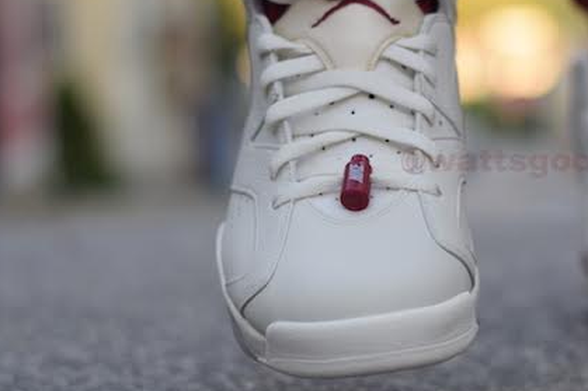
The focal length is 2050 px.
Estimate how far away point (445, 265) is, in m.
0.930
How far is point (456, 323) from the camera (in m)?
0.917
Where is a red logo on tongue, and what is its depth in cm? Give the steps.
Location: (357, 0)
Edge pixels: (312, 25), (399, 21)
Apparent size = √((399 - 312)² + (25 - 21)²) = 87 px
Actual size ≈ 4.1 cm
Distance = focal length · actual size / apparent size = 2050 · 4.1 / 87 = 96.6 cm
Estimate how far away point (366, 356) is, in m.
0.886
